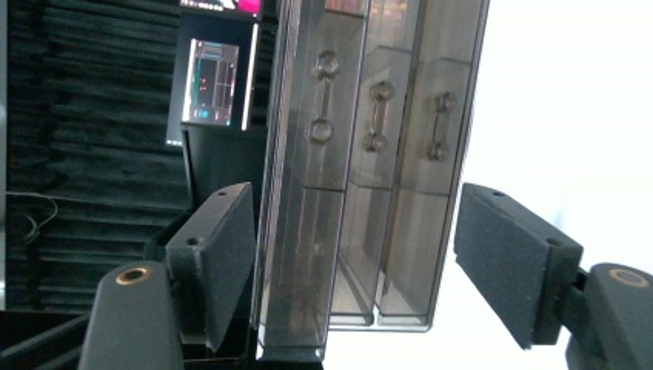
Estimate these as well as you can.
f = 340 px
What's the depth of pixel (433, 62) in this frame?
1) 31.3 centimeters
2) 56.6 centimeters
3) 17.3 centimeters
3) 17.3 centimeters
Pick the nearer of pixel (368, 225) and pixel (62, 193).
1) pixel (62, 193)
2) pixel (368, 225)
2) pixel (368, 225)
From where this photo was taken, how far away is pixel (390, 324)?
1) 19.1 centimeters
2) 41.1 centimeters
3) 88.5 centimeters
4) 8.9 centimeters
1) 19.1 centimeters
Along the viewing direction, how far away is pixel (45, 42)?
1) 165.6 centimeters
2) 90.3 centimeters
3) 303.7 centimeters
1) 165.6 centimeters
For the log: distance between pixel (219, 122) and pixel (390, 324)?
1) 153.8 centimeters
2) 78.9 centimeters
1) 153.8 centimeters
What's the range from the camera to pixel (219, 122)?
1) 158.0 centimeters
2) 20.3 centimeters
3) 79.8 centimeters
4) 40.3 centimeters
1) 158.0 centimeters
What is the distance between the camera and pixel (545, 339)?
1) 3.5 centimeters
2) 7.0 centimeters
2) 7.0 centimeters
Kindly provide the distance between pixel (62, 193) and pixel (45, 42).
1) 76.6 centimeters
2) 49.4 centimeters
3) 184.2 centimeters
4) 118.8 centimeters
1) 76.6 centimeters
